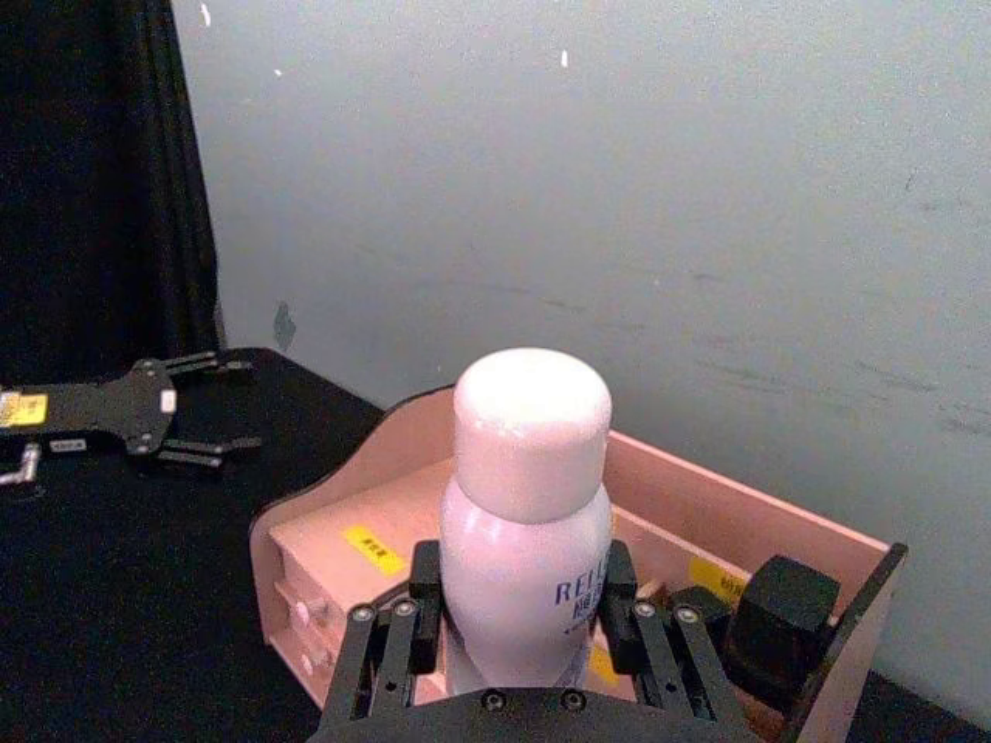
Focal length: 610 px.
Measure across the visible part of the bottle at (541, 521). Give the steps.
Actual size ~ 3.7 cm
Endpoints: (442, 521), (610, 521)
Size in the image = 610 - 442 = 168 px
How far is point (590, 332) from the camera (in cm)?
48.8
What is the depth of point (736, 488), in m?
0.317
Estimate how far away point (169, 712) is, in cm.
33.4
